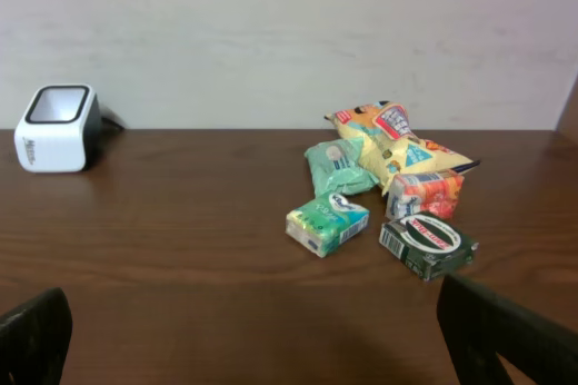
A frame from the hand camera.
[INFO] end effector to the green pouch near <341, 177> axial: 31.5 centimeters.
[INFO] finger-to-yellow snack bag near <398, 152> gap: 39.2 centimeters.
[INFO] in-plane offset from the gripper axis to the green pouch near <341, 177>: 11.0 centimeters to the right; 9.8 centimeters down.
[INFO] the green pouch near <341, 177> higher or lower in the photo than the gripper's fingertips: Higher.
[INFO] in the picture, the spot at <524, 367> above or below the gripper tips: Below.
